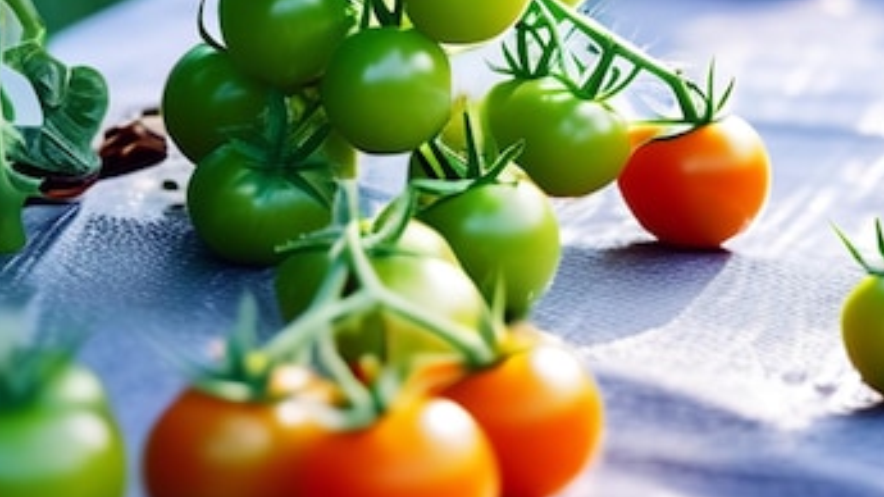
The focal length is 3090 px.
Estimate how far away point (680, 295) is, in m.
0.61
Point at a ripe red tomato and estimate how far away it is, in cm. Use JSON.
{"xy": [406, 488], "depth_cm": 47.8}
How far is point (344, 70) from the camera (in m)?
0.57
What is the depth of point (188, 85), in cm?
61.4
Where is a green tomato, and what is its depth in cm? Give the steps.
Pixel: (401, 277)
Endpoints: (275, 288), (485, 303)
Apparent span = √((485 − 275)² + (303 − 288)²) = 211 px
Actual span ≈ 3.6 cm
Depth = focal length × actual span ÷ apparent span = 3090 × 3.6 ÷ 211 = 52.7 cm
